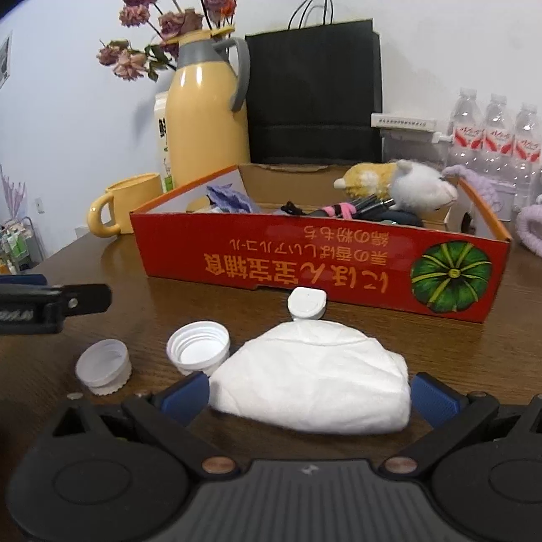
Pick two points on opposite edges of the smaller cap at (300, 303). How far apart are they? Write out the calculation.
Physical size ≈ 2.8 cm
Edges: (287, 303), (325, 303)
Size in pixels = 325 - 287 = 38 px
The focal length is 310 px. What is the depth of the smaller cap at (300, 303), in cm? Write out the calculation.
Distance = focal length × physical size / size in pixels = 310 × 2.8 / 38 = 22.8 cm
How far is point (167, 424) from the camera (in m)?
0.069
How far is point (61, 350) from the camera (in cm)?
19.9
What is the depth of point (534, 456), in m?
0.048
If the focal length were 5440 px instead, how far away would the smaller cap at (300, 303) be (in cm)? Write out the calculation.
Distance = focal length × physical size / size in pixels = 5440 × 2.8 / 38 = 400.8 cm
